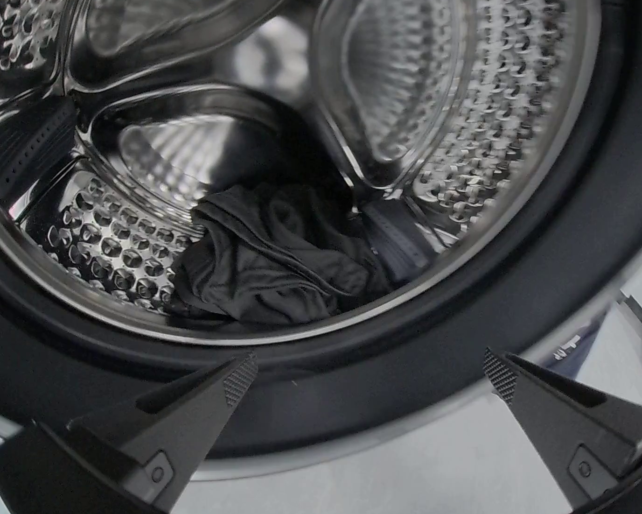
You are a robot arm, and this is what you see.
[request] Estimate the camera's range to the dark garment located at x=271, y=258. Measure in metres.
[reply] That's 0.185 m.
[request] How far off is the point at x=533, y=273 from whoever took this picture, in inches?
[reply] About 4.1 in.
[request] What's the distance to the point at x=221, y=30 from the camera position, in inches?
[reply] 6.7 in from the camera.
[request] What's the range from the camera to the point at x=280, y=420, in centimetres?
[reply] The camera is 12.9 cm from the point at x=280, y=420.
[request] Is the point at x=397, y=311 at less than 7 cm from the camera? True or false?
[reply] false
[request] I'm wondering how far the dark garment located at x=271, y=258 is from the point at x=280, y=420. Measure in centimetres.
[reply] It's about 11.0 cm.
